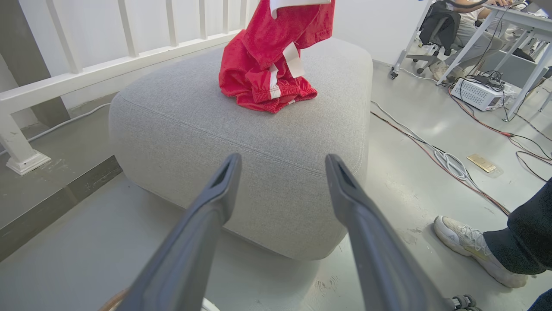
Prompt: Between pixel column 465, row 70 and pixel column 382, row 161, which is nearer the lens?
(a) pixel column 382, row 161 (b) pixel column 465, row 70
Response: (a)

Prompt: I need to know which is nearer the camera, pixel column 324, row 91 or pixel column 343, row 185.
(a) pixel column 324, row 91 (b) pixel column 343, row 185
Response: (b)

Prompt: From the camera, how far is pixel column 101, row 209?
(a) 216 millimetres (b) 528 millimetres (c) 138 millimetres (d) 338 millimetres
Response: (b)

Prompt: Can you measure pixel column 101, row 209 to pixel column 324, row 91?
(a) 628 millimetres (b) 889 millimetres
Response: (a)

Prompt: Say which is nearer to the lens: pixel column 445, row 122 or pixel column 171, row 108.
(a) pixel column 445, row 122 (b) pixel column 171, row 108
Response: (b)

